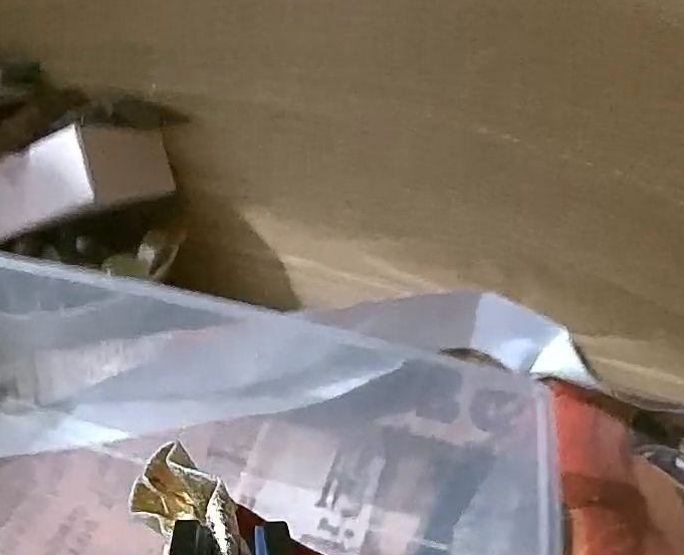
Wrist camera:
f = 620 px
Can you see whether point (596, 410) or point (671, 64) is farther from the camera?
point (596, 410)
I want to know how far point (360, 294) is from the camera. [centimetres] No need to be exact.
31
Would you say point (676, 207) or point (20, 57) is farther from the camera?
point (20, 57)
